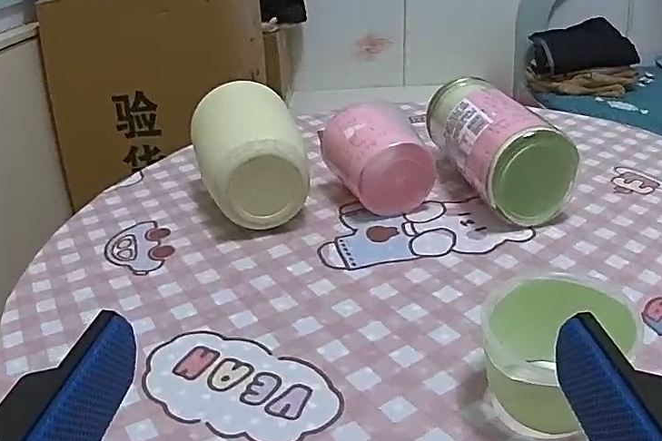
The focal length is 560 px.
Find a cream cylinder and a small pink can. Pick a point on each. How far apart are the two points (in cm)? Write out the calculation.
Cream cylinder: pixel (246, 133), depth: about 34.8 cm
Small pink can: pixel (372, 150), depth: about 35.8 cm
Gap in the image plane: about 8.0 cm
Depth gap = 35.8 - 34.8 = 1.0 cm
Total distance = sqrt(gap in the image plane^2 + depth gap^2) = sqrt(8.0^2 + 1.0^2) = 8.1 cm
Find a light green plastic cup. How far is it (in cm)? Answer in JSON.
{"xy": [524, 318], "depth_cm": 22.7}
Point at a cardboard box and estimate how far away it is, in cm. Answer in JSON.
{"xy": [130, 52], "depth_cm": 106.9}
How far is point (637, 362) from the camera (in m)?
0.225
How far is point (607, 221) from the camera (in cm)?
34.8
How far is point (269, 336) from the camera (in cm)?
26.7
